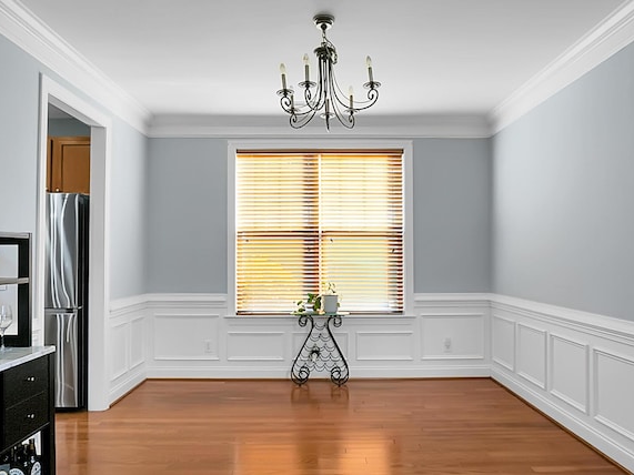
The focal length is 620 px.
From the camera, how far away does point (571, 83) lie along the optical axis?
437 cm

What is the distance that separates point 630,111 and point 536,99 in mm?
1495

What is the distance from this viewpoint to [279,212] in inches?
253

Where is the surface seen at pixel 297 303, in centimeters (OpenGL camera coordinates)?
(-20, -68, -634)

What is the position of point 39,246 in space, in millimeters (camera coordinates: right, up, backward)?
(-1757, -60, -3936)

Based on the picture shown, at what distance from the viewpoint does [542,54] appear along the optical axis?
434cm

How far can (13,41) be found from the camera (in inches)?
141

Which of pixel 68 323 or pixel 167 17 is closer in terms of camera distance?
pixel 167 17

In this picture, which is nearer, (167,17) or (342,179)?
(167,17)

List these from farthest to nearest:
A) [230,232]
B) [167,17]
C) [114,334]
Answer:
[230,232] > [114,334] > [167,17]

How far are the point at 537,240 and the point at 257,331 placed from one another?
2896 mm

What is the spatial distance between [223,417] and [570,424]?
2.58 m

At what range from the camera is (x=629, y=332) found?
3.54m

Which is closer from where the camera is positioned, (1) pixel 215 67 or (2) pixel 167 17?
(2) pixel 167 17

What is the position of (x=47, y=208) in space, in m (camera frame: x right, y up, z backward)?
(-2.13, 0.23, -4.92)

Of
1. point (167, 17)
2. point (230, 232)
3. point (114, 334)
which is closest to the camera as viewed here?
point (167, 17)

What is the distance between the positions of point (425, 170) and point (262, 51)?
8.65 ft

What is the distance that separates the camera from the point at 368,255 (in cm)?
641

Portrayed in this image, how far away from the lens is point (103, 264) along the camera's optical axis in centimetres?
506

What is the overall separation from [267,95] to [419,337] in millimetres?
2844

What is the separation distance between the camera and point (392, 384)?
6006 mm

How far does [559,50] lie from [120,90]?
3473mm

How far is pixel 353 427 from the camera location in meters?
4.53
